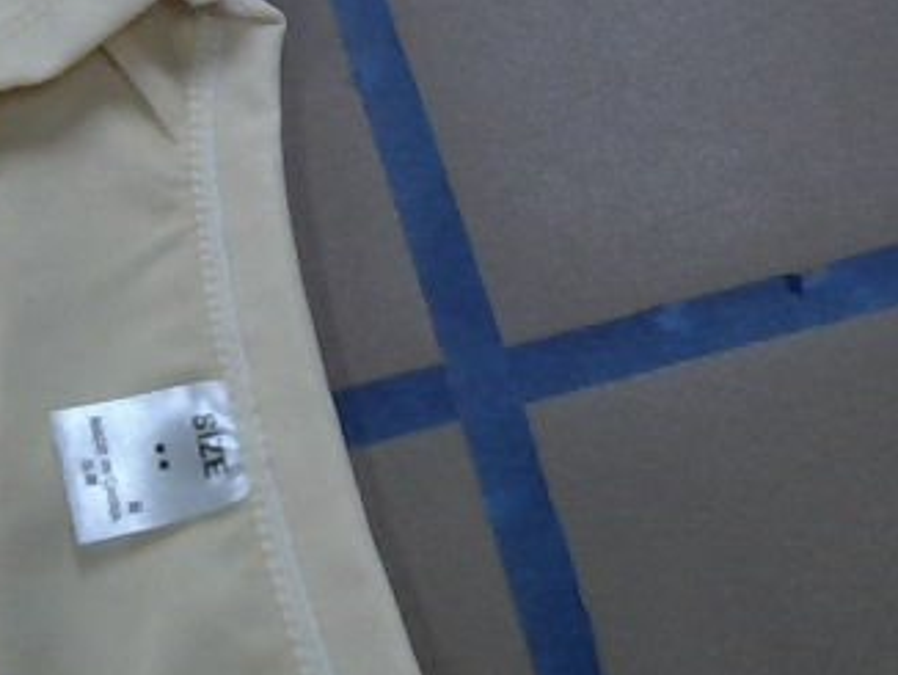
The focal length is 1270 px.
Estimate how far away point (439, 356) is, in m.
0.198
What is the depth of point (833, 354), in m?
0.195
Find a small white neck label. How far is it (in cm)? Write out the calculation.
Pixel: (150, 458)
Opposite edges: (65, 478), (235, 440)
Span in the image = √((235 - 65)² + (478 - 440)²) = 174 px
Real span ≈ 2.6 cm
Depth = focal length · real span / span in the image = 1270 · 2.6 / 174 = 19.0 cm
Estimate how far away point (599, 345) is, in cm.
19.7
